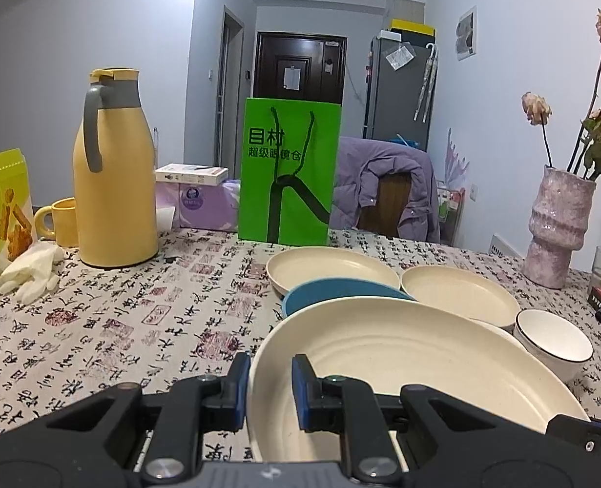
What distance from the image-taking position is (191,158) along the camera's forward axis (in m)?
2.965

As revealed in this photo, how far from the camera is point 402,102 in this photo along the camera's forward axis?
114.90 inches

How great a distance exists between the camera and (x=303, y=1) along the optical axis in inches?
157.44

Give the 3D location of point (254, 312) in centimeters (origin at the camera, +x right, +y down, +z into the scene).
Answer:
(-5.8, 8.6, 45.2)

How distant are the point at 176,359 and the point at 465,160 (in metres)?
2.181

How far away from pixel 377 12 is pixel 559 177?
4.568m

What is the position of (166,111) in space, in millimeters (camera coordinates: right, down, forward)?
(-1044, -1073, 2635)

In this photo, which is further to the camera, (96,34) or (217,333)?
(96,34)

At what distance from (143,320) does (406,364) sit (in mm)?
324

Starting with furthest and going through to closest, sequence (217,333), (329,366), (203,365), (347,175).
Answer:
(347,175) > (217,333) > (203,365) > (329,366)

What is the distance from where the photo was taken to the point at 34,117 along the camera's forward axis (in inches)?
105.27

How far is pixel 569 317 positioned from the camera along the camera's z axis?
51.3 centimetres

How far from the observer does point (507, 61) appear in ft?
4.828

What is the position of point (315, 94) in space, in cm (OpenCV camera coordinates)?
(22.5, -200.3, 460.4)

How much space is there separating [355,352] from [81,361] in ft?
0.939

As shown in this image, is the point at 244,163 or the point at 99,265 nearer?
the point at 99,265

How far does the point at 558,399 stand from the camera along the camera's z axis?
0.160m

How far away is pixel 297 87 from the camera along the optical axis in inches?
180.89

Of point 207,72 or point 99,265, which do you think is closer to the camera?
point 99,265

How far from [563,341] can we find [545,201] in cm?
35.7

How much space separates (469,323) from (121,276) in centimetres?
47.2

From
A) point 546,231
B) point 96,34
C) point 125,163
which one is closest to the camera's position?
point 125,163

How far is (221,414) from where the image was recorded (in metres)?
0.087
